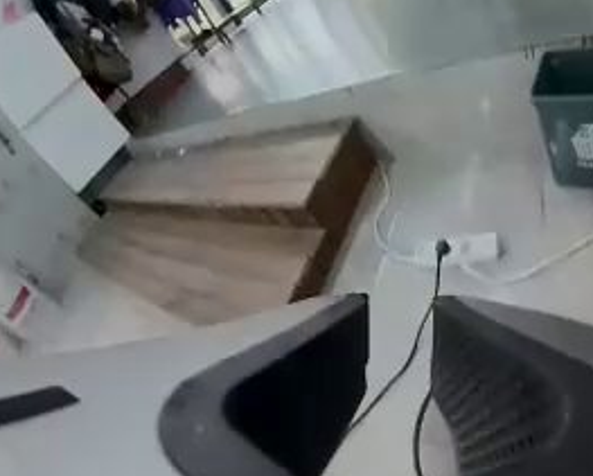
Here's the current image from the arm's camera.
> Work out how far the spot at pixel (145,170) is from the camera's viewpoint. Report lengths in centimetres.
184.6 centimetres
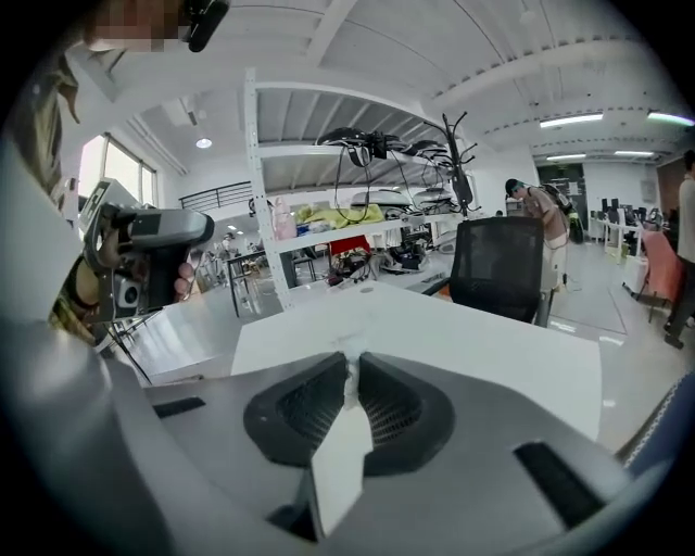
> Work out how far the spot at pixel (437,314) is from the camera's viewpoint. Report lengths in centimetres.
41.6 centimetres
